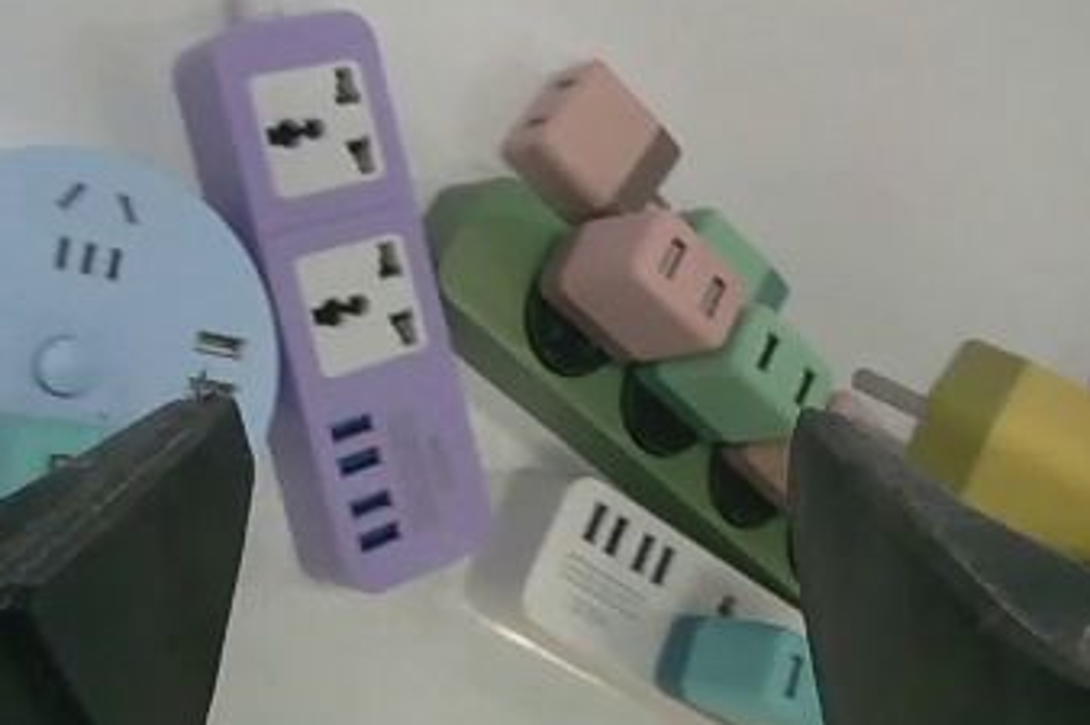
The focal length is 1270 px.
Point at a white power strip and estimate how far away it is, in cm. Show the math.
Pixel: (588, 578)
Edges: (591, 672), (672, 533)
Size in the image = sqrt((672 - 591)^2 + (672 - 533)^2) = 161 px
Real size: about 5.0 cm
Depth = focal length * real size / size in the image = 1270 * 5.0 / 161 = 39.4 cm
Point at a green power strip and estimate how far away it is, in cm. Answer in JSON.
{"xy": [495, 233], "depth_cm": 37.5}
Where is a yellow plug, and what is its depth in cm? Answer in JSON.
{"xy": [1027, 443], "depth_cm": 22.5}
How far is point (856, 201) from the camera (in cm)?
51.1
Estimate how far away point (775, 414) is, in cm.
37.2
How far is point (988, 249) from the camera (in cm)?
55.9
